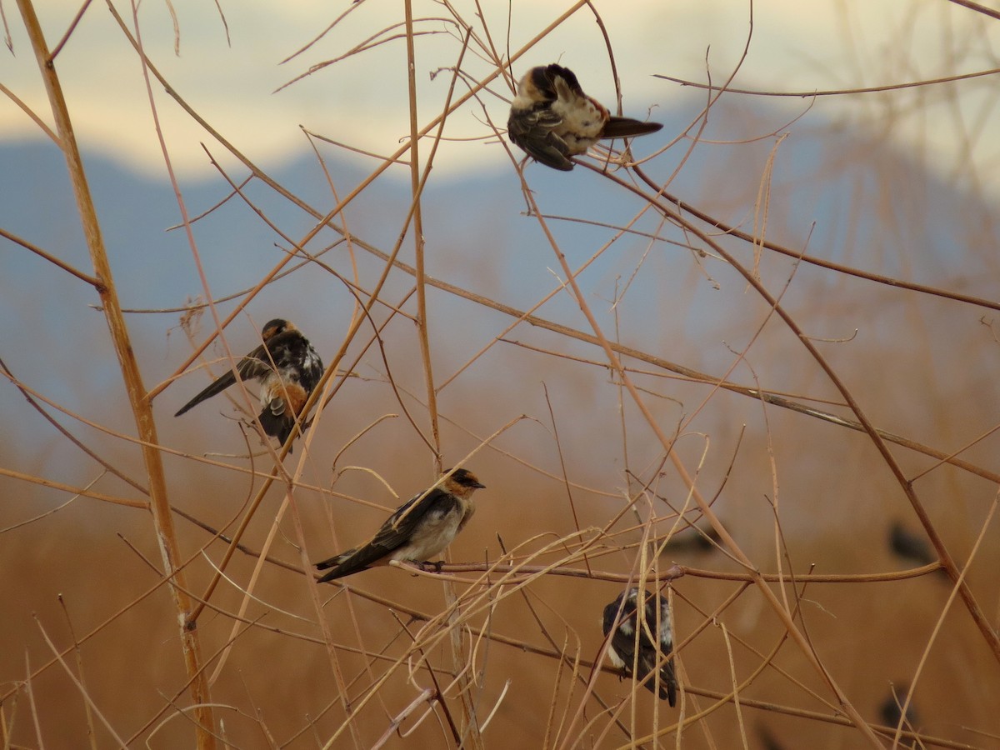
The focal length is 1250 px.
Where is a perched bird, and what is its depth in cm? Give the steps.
Location: (414, 527)
Endpoints: (320, 581), (484, 485)
Apparent size = √((484 - 320)² + (581 - 485)²) = 190 px
Real size ≈ 12.8 cm
Depth = focal length · real size / apparent size = 1250 · 12.8 / 190 = 84.2 cm
